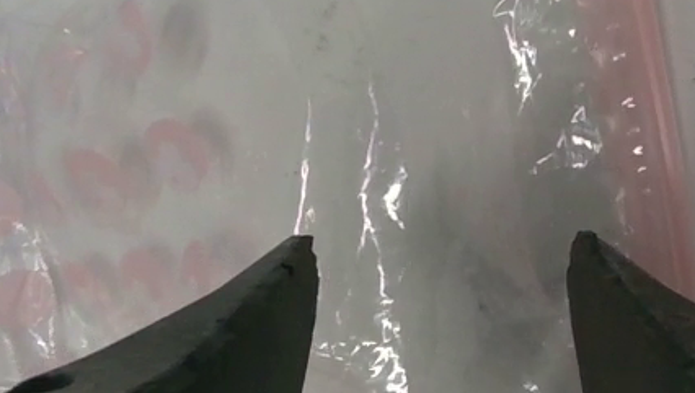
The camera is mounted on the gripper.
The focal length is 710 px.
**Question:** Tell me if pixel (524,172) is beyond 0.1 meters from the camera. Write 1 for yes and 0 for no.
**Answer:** 1

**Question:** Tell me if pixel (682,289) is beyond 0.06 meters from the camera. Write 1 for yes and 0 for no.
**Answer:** 1

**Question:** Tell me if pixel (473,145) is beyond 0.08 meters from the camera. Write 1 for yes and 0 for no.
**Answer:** 1

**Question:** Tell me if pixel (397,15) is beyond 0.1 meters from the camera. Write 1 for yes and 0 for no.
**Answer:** 1

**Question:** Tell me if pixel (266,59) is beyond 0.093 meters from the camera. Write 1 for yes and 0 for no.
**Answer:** 1

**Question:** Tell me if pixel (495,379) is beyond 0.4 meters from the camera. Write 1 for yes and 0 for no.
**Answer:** 0

